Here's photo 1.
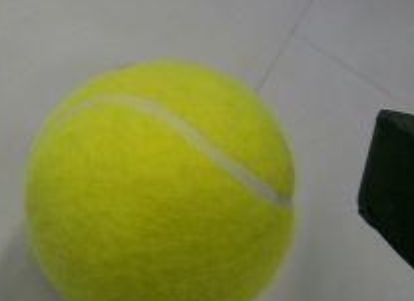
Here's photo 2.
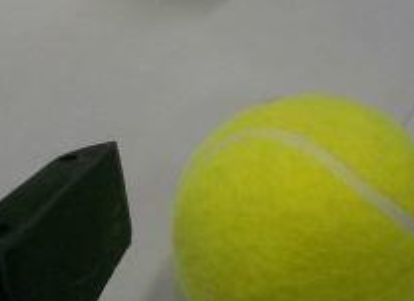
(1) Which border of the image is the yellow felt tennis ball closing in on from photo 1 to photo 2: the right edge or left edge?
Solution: right edge
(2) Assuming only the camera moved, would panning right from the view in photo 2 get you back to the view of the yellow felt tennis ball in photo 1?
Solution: yes
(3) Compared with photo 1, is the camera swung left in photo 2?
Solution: yes
